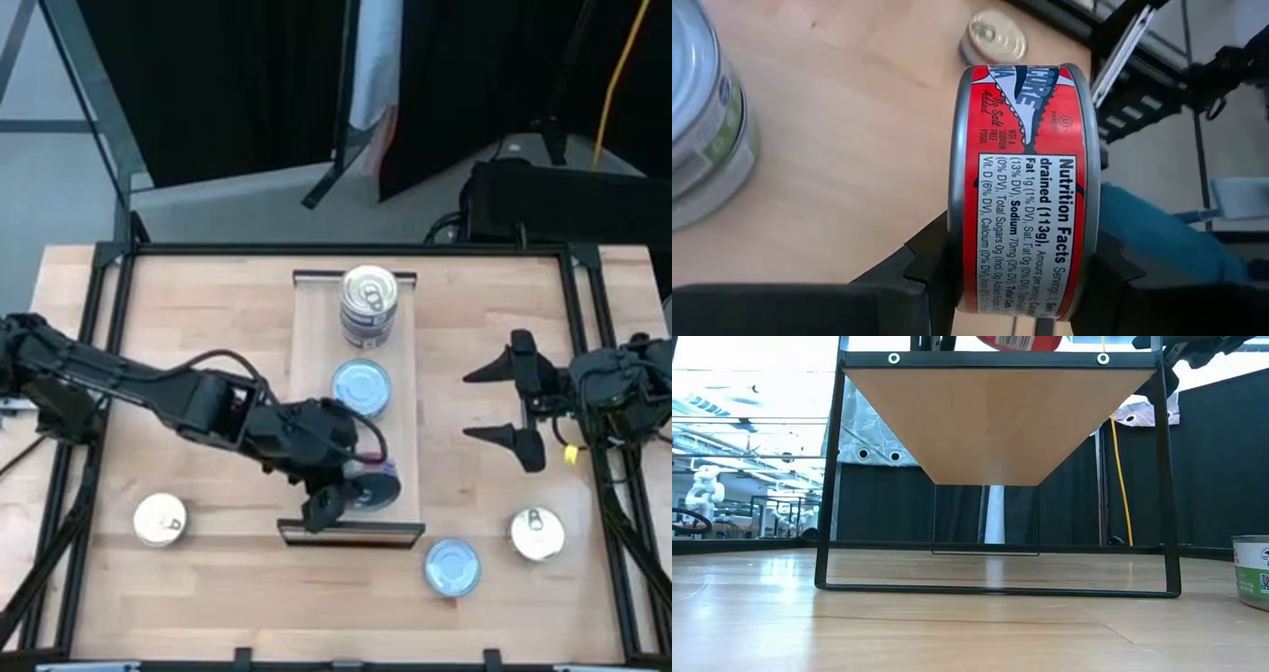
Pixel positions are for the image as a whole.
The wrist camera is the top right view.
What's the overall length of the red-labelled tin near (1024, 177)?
roughly 2.7 inches

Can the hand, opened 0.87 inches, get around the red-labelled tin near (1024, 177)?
no

